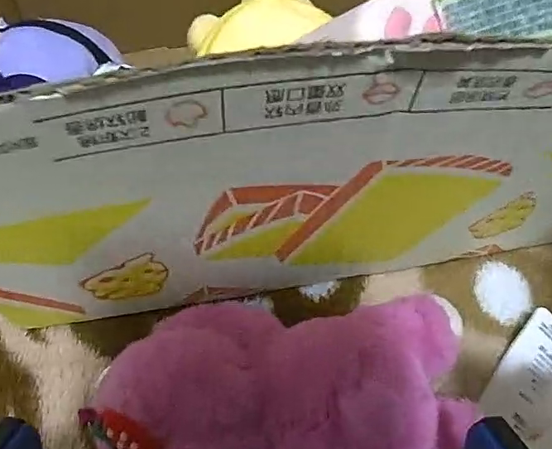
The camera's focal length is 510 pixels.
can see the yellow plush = YES
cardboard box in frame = YES
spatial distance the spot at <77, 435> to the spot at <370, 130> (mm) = 133
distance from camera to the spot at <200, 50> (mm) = 175
